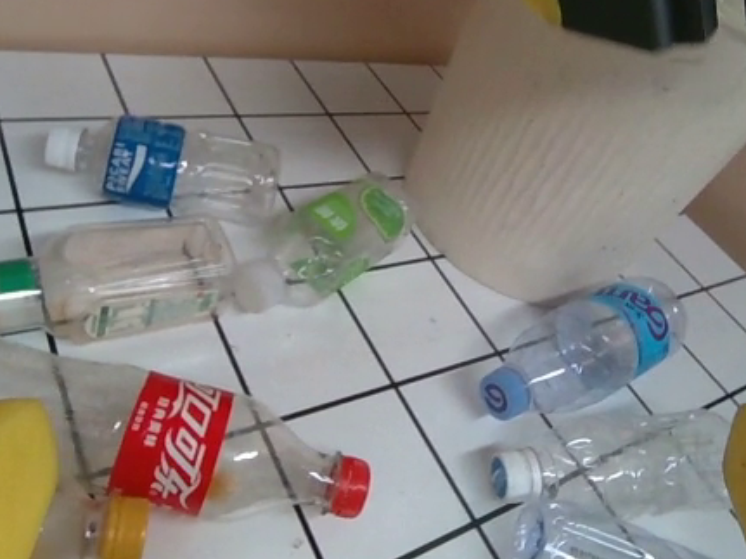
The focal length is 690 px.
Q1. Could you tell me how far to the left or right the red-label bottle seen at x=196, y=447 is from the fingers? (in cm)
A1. 9.0cm to the left

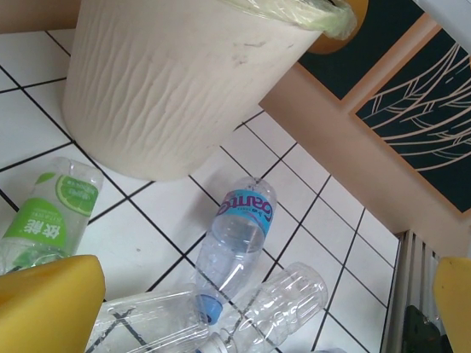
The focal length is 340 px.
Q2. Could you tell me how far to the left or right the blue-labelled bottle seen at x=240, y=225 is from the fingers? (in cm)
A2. 3.1cm to the left

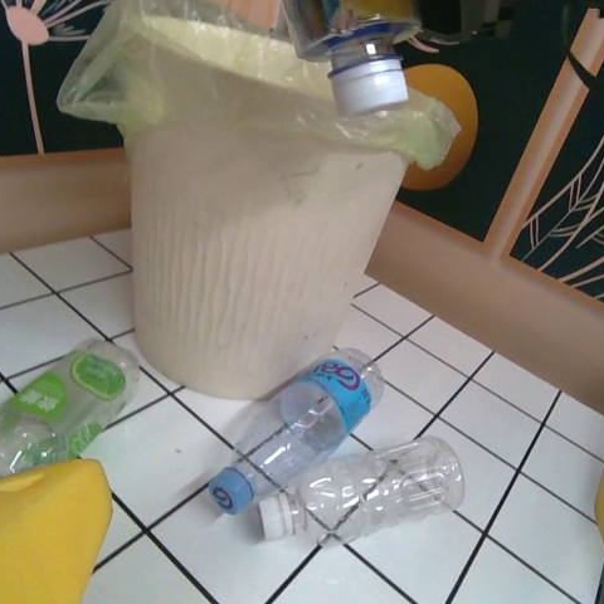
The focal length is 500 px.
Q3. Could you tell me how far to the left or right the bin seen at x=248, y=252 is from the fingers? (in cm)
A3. 8.0cm to the left

